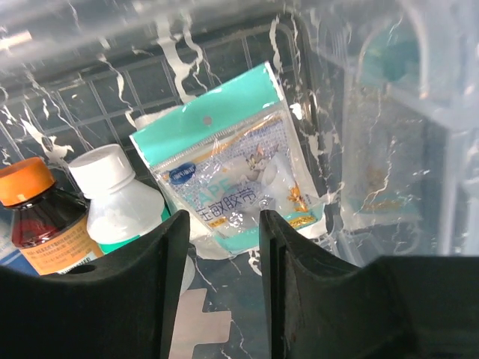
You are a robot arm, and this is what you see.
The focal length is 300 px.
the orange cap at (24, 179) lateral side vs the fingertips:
Left.
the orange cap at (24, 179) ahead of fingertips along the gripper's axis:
0.020 metres.
